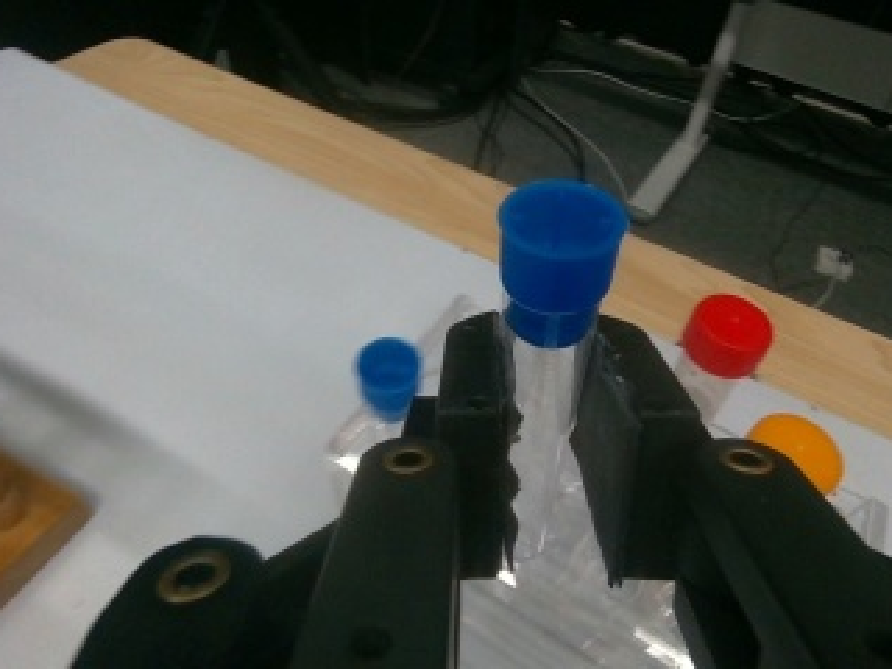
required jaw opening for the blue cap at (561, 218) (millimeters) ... 13
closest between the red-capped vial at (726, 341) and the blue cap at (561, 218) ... blue cap
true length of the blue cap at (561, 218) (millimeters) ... 20
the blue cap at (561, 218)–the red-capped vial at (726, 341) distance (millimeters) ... 98
